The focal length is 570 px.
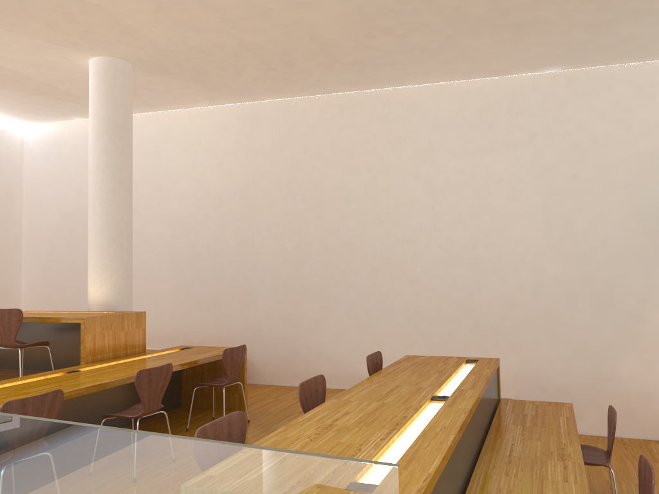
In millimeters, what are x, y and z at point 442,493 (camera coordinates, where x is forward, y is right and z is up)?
(2131, 422, -919)

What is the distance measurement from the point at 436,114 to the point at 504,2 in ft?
5.95

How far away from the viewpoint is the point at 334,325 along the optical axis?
6.59 meters

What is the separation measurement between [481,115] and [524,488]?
4355mm

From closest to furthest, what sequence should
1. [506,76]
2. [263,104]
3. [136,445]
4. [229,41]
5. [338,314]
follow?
[136,445]
[229,41]
[506,76]
[338,314]
[263,104]

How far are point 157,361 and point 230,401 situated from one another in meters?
1.13

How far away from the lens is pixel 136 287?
25.0 feet

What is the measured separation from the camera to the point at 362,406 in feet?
9.64

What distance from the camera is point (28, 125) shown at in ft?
27.7

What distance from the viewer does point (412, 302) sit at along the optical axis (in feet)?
20.6

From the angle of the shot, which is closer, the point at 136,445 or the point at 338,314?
the point at 136,445

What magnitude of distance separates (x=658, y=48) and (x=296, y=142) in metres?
3.83

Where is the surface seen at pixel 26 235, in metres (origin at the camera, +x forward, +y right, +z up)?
(8.36, -4.44, 0.17)

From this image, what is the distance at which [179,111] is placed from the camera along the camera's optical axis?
749cm

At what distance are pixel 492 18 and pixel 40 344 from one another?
4.71m

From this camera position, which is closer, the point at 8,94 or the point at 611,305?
the point at 611,305

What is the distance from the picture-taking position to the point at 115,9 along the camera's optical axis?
4871 mm

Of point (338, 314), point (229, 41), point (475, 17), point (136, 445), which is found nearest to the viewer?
point (136, 445)

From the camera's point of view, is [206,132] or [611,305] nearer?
[611,305]

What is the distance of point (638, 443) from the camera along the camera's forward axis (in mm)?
5285

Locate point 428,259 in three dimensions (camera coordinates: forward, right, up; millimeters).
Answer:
(6229, 1085, -137)

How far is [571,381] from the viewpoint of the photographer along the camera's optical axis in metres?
5.67

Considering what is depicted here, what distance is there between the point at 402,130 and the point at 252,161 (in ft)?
6.26
